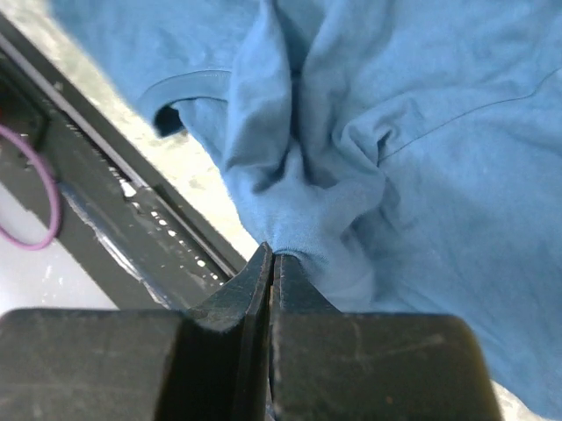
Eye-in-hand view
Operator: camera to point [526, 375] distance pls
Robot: 8.4 inches, roughly.
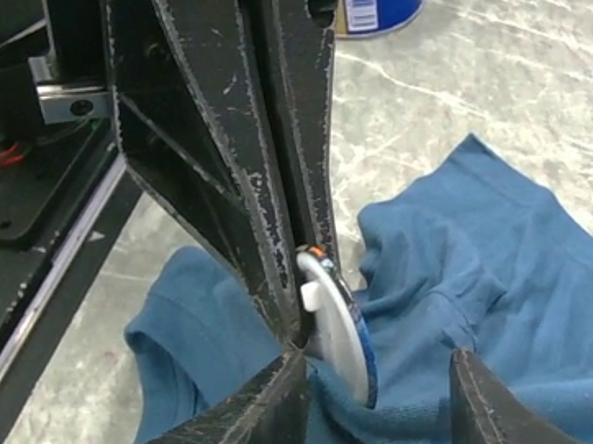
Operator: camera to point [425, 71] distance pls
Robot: 18.0 inches, roughly.
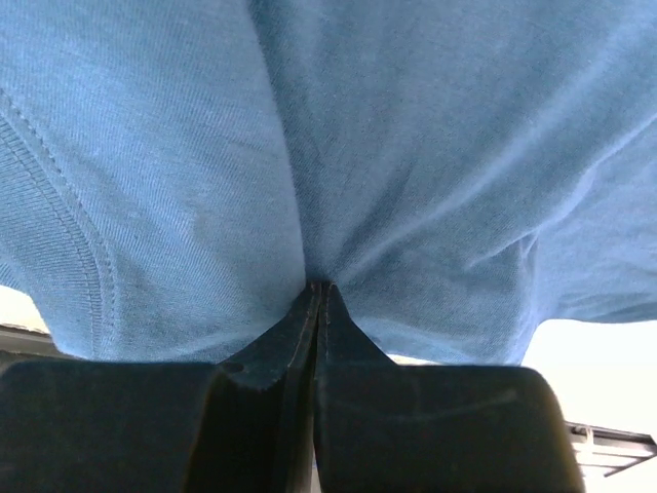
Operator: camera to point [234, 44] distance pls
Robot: 3.2 inches, roughly.
